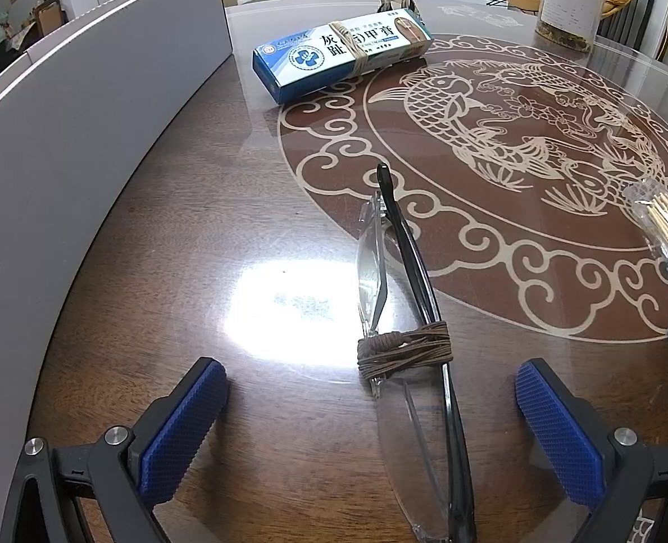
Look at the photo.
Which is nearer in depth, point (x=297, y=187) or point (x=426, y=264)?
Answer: Point (x=426, y=264).
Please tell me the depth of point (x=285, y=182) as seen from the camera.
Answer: 16.7cm.
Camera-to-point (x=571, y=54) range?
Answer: 27.0cm.
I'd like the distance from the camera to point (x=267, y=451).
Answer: 10.2cm.
